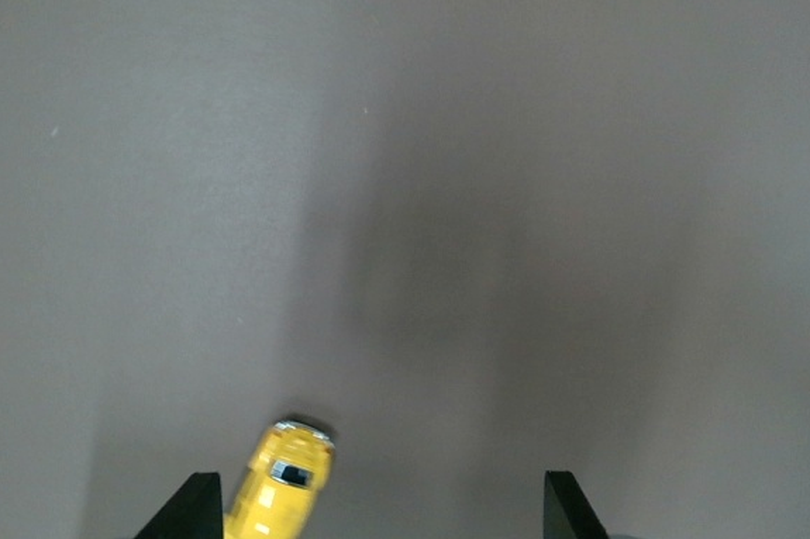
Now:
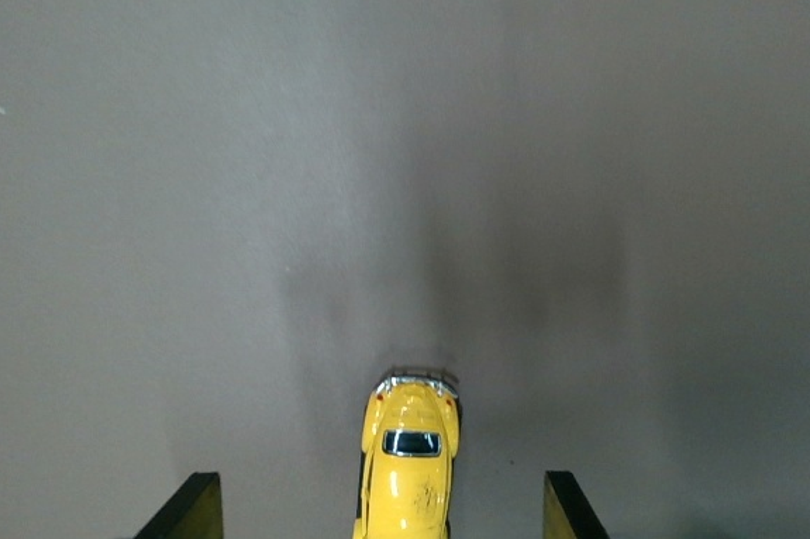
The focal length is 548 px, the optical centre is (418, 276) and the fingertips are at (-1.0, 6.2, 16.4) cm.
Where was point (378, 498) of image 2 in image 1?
[254, 508]
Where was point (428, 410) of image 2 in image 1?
[310, 453]
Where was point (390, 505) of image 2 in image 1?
[261, 515]
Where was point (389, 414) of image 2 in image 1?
[280, 448]
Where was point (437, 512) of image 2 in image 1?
[293, 528]
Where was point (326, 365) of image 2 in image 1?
[242, 397]
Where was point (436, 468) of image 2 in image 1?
[303, 497]
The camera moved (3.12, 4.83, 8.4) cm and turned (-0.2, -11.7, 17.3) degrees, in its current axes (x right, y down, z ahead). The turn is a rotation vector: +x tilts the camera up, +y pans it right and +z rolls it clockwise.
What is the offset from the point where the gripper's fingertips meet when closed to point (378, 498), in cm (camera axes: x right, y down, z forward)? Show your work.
Match in image 1: (254, 508)
Lens distortion: small
Without the rotation = (254, 508) rotated by (0.2, 11.7, -17.3) degrees = (442, 521)
Shift in x = 442 − 378 = 64 px
Pixels from centre = 442 − 418 = 24 px
Depth = (focal length × move right − pixels from centre × move ahead) / shift = (548 × 3.12 − 24 × 8.4) / 64 = (1709.76 − 201.6) / 64 = 1508.16 / 64 = 23.6 cm
Right of the camera = (x − centre x) × depth / focal length = (378 − 418) × 23.6 / 548 = -1.7 cm
Down from the camera = (y − centre y) × depth / focal length = (498 − 276) × 23.6 / 548 = 9.6 cm
Offset = (right, down, depth) − fingertips = (-1.7, 9.6, 23.6) − (-1.0, 6.2, 16.4) = (-0.7, 3.4, 7.2) cm
Would closing now pinch that exact spot? no
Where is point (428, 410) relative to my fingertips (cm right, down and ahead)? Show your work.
Match in image 1: (310, 453)
Lens distortion: small
Without the rotation = (310, 453) rotated by (0.2, 11.7, -17.3) degrees = (478, 456)
Shift in x = 478 − 428 = 50 px
Pixels from centre = 478 − 418 = 60 px
Depth = (focal length × move right − pixels from centre × move ahead) / shift = (548 × 3.12 − 60 × 8.4) / 50 = (1709.76 − 504) / 50 = 1205.76 / 50 = 24.1 cm
Right of the camera = (x − centre x) × depth / focal length = (428 − 418) × 24.1 / 548 = 0.4 cm
Down from the camera = (y − centre y) × depth / focal length = (410 − 276) × 24.1 / 548 = 5.9 cm
Offset = (right, down, depth) − fingertips = (0.4, 5.9, 24.1) − (-1.0, 6.2, 16.4) = (1.4, -0.3, 7.7) cm
Would closing now pinch that exact spot? no
